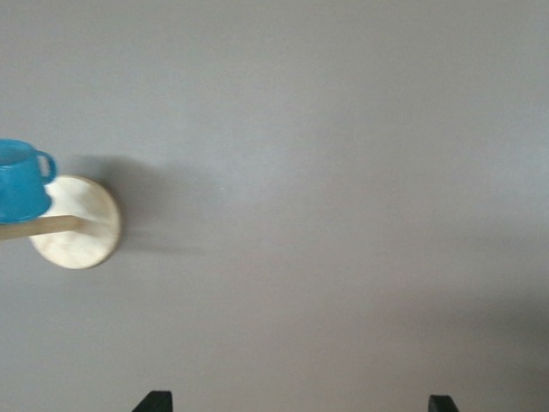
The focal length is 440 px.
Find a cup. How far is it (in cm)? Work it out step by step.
Pixel: (9, 175)
Opposite edges: (11, 139), (11, 222)
Apparent size = 222 − 139 = 83 px
Physical size ≈ 9.0 cm
Distance = focal length × physical size / apparent size = 440 × 9.0 / 83 = 47.7 cm
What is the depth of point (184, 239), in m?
0.60
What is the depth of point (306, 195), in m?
0.59
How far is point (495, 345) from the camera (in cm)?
60.0
